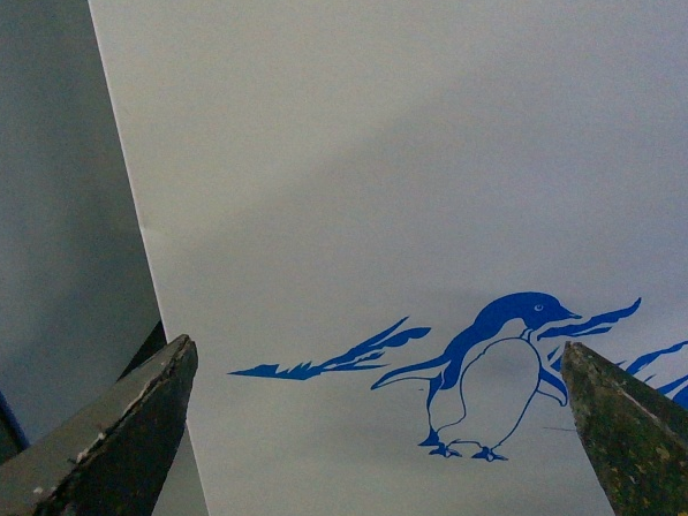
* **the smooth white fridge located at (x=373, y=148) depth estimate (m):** 0.192
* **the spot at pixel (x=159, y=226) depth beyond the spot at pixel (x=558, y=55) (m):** 0.045
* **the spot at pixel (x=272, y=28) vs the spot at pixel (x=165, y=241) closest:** spot at pixel (x=272, y=28)
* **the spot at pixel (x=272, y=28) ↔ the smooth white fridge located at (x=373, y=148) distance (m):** 0.060
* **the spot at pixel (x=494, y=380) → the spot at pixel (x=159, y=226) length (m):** 0.189
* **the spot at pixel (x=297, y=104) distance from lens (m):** 0.185
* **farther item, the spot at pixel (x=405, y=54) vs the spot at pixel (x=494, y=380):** spot at pixel (x=494, y=380)
